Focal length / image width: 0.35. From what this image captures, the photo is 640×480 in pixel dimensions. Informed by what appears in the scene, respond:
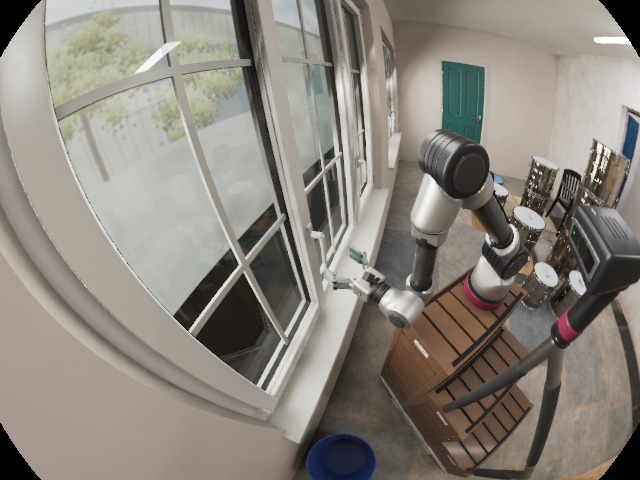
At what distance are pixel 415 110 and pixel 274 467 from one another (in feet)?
15.034

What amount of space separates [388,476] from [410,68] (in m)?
4.867

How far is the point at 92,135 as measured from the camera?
2.890 feet

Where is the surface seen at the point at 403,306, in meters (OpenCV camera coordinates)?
(0.208, 0.166, 0.510)

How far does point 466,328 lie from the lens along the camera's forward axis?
0.558 metres

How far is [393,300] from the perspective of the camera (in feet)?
1.741

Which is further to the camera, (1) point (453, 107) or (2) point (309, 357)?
(1) point (453, 107)

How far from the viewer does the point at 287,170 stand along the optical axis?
532mm

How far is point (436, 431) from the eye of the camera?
0.590 meters

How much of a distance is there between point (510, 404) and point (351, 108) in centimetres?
166.5

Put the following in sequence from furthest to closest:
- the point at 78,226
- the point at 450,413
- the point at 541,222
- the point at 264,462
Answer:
the point at 541,222, the point at 450,413, the point at 264,462, the point at 78,226

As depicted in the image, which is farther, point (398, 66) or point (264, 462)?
point (398, 66)

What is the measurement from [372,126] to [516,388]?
1892 millimetres

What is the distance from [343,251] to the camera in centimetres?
120.1

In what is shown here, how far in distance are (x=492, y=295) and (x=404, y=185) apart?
9.337 ft

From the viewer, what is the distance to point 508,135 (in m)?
2.693

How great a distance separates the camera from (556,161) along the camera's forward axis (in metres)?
2.149

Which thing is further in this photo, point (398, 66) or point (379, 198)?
point (398, 66)

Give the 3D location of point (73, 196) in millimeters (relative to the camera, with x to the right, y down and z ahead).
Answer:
(-253, -45, 122)

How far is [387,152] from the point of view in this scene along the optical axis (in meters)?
1.965

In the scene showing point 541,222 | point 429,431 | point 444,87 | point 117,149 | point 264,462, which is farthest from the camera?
point 444,87

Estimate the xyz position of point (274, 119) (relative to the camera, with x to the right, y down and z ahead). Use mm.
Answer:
(-105, -277, 452)

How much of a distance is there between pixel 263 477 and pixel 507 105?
5093mm
